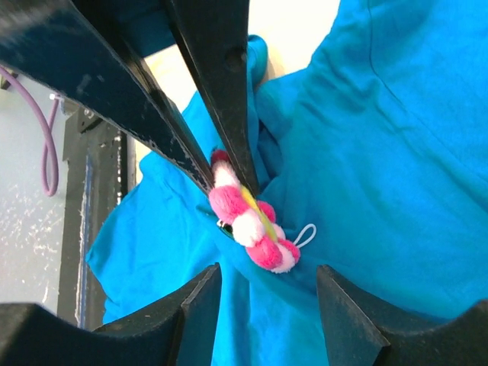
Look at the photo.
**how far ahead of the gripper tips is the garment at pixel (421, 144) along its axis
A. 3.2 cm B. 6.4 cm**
B. 6.4 cm

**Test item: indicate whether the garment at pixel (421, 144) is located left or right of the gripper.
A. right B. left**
A. right

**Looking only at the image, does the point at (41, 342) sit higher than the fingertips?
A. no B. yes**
A. no

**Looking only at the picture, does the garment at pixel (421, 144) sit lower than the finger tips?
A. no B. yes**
A. no

